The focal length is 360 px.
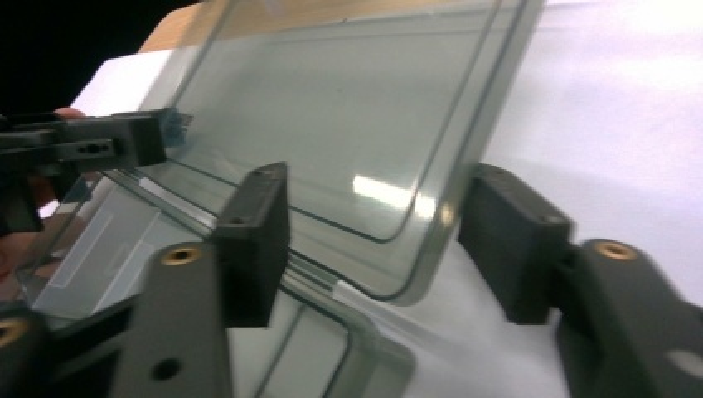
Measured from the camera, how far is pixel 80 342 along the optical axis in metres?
0.063

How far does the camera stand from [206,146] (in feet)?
0.747

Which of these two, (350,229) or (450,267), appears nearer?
(450,267)

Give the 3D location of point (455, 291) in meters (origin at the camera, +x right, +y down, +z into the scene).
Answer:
(0.032, 0.028, 0.109)

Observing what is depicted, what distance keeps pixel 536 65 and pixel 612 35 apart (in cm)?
2.4

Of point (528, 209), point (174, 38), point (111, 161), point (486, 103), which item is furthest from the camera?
point (174, 38)

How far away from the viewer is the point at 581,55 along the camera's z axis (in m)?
0.124

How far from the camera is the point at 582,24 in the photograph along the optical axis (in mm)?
130

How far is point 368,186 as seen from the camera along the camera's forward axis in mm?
145

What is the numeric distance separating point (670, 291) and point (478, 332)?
0.050 meters

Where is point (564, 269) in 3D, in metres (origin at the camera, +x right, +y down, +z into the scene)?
(0.043, 0.014, 0.072)

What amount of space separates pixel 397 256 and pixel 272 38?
0.196 metres

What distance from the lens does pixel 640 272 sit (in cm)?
6.4

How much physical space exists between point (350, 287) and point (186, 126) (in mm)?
194

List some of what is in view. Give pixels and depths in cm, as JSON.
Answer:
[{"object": "lid", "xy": [349, 106], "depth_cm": 17.4}]

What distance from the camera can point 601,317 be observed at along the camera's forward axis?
0.190 ft

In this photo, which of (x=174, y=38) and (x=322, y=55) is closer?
(x=322, y=55)

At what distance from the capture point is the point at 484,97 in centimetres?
13.6
